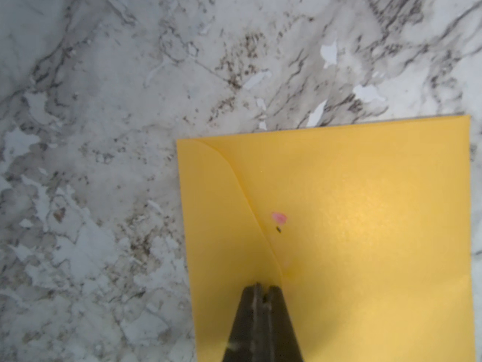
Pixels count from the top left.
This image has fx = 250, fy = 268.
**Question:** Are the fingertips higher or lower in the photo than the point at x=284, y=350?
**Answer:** Higher

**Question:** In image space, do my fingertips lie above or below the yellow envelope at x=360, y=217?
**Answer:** Below

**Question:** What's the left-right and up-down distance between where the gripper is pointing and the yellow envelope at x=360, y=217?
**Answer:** Right 3.5 cm, up 3.1 cm

